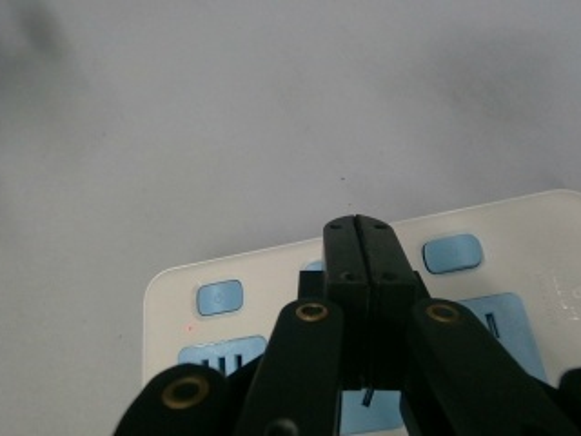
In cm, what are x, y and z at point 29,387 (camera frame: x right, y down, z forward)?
(-12.2, 8.0, 19.1)

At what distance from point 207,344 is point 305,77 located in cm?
14.0

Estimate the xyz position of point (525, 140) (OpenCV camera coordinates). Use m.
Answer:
(0.101, -0.033, 0.162)

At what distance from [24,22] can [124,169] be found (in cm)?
16.9

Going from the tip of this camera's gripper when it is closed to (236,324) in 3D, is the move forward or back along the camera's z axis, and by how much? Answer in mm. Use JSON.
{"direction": "forward", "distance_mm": 30}

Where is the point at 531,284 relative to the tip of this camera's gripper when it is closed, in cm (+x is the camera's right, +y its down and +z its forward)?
(6.0, 1.4, 0.8)

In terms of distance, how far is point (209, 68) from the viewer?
0.747ft

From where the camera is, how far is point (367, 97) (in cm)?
19.2

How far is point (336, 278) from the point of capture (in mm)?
77

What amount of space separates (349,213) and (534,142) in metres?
0.084

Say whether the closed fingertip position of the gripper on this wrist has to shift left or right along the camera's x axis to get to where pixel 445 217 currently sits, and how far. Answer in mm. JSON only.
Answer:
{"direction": "right", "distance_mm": 39}

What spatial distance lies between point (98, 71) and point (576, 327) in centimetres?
27.8

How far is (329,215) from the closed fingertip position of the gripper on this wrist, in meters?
0.066

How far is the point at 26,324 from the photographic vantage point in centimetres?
20.4

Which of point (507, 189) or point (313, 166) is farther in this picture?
point (313, 166)

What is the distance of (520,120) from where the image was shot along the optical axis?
0.545ft

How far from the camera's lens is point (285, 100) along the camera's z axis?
20.5 cm

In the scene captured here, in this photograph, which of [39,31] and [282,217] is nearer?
[282,217]

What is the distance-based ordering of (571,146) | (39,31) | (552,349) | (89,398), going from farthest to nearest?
(39,31)
(89,398)
(571,146)
(552,349)

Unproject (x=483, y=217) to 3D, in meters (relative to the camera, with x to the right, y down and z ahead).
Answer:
(0.066, 0.000, 0.131)

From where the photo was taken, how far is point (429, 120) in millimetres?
178

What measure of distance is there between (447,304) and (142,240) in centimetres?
16.5

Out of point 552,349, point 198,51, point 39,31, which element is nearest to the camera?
point 552,349

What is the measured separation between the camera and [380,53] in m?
0.198

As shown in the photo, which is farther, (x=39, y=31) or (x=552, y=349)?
(x=39, y=31)

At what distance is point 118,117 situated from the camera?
0.235m
